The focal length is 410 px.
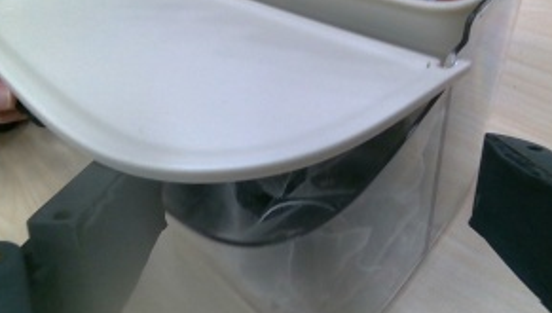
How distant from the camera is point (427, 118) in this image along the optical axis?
0.384 feet

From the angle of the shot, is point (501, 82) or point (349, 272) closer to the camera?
point (349, 272)

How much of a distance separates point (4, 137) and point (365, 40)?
0.34 metres

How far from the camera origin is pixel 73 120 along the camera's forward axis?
0.357 ft

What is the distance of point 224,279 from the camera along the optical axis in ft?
0.73

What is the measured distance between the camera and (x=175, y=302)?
8.68 inches

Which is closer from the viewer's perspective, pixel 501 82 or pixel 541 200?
pixel 541 200

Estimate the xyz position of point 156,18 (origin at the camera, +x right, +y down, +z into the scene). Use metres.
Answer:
(-0.046, -0.054, 0.157)

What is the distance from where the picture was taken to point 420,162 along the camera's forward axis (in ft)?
0.43

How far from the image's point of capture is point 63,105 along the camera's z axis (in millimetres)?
115

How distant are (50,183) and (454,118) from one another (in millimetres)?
277

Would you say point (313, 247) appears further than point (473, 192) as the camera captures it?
No

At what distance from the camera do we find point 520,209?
0.08m

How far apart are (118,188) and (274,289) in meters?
0.08

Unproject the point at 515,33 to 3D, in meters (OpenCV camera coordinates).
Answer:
(0.170, -0.087, 0.283)

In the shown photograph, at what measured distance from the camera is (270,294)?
0.15 m

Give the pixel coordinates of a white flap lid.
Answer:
[205, 84]

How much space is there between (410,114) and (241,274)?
7.7 centimetres
